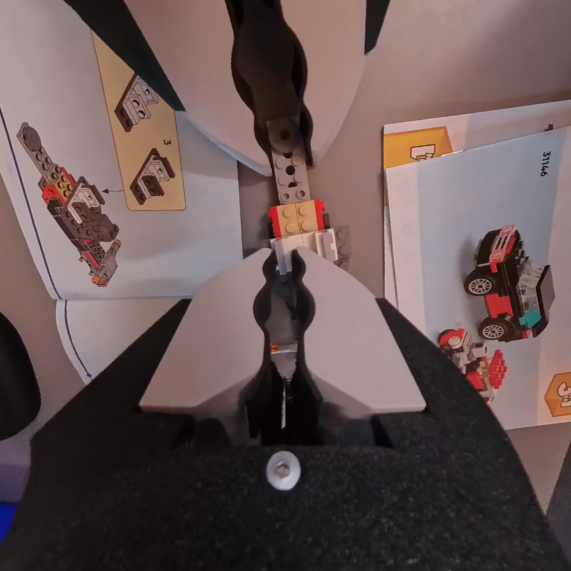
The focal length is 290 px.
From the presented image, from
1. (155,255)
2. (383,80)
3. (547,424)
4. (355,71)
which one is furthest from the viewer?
(547,424)

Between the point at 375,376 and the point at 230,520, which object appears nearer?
the point at 230,520

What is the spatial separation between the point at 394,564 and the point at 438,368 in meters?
0.04

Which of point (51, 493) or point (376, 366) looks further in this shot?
point (376, 366)

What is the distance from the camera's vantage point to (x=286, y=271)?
144mm

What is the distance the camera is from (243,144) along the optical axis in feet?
0.40

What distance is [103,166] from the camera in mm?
155

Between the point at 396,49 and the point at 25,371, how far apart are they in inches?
11.84

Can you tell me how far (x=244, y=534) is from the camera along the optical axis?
0.04 meters

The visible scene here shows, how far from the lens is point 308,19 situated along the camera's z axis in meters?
0.09

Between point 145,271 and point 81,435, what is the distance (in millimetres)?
133

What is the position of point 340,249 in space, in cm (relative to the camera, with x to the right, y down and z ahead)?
(2.8, -1.9, 14.6)

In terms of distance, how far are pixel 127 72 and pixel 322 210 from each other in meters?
0.12

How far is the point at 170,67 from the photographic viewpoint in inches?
3.57

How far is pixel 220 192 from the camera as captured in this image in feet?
0.52

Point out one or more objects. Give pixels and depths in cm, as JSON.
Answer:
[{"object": "tan studs", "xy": [297, 218], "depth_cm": 14.9}, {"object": "tail plate", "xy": [289, 172], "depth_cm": 14.5}]

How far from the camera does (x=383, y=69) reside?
132mm

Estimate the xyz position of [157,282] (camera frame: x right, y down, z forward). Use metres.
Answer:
(-0.079, -0.003, 0.182)
